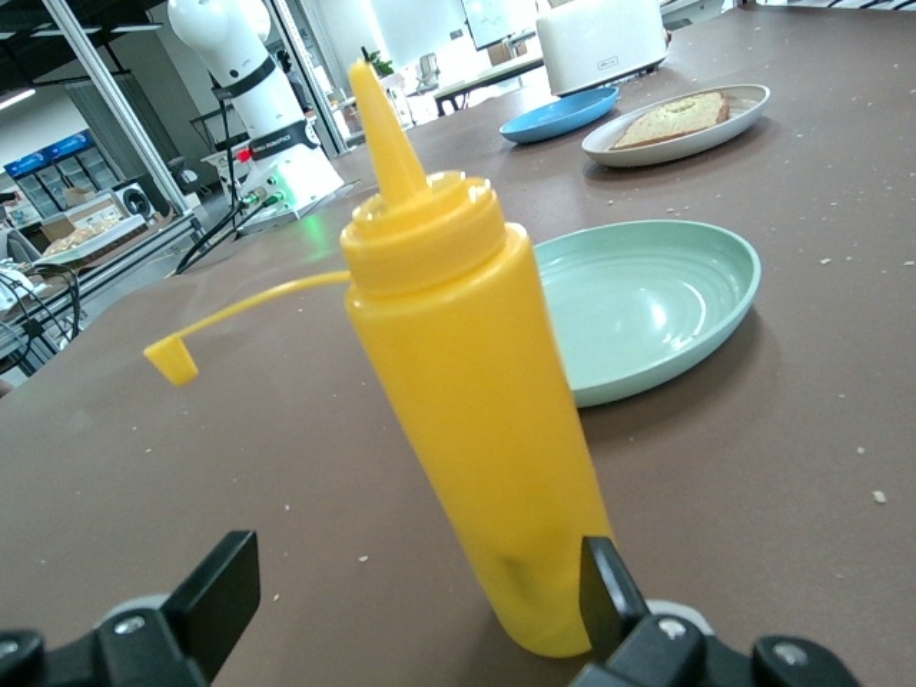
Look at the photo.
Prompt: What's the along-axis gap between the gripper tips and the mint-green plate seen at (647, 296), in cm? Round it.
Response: approximately 19 cm

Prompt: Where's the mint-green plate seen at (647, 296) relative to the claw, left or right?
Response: right

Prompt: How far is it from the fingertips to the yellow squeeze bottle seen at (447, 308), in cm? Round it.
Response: approximately 8 cm

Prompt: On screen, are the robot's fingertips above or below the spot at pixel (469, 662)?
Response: above

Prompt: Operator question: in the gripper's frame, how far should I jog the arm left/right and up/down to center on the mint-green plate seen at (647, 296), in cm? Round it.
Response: right: 13 cm, up: 7 cm

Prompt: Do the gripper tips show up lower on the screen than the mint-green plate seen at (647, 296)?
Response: yes

